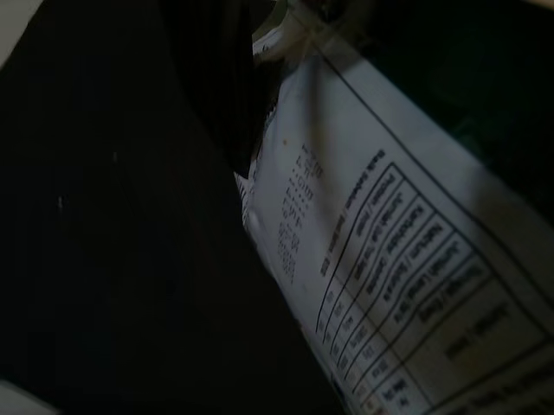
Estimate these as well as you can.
Say whether the surface at 486,145 is located less than 12 centimetres from the camera that shot this. True or false?
true
Point to the white packet.
372,217
What's the depth to the surface at 475,364 in cm? Roughly is fine.
7 centimetres
